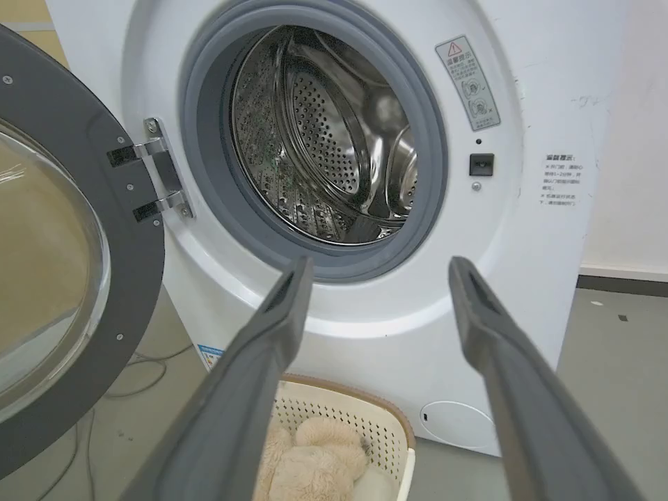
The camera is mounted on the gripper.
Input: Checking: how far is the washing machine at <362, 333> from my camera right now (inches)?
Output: The washing machine at <362, 333> sits about 18.7 inches away.
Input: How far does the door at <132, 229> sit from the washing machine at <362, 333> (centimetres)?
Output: They're about 32.9 centimetres apart.
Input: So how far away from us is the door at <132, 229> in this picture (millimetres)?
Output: Looks like 462 millimetres.
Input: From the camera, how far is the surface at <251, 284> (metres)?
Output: Close to 0.545 metres.
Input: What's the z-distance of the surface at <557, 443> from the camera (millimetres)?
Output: Roughly 55 millimetres.
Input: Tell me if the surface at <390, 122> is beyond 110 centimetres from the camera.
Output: No.
